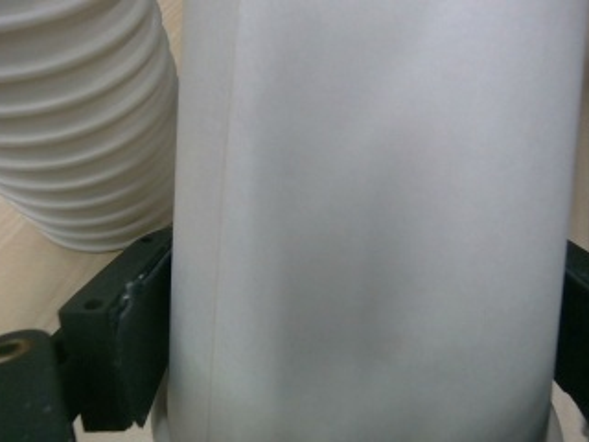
Q: distance from camera to the white paper cup at column 372, row 221?
A: 4.9 cm from the camera.
Q: distance from camera to the spot at pixel column 54, row 70?
A: 11.1 cm from the camera.
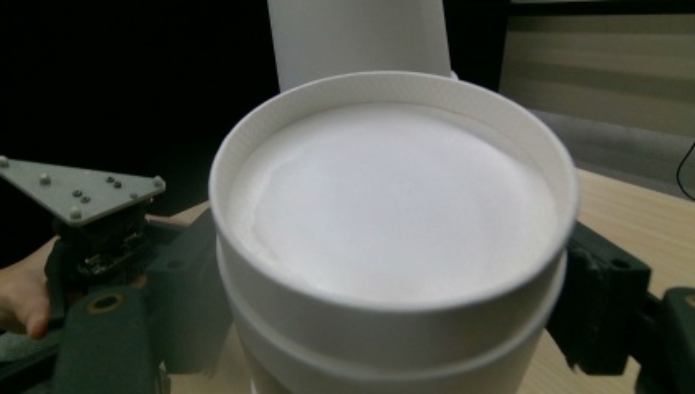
Q: distance from camera to the held paper cup at column 386, row 222?
A: 6.9 cm from the camera.
Q: distance from camera to the spot at pixel column 600, row 340?
A: 7.1 cm from the camera.
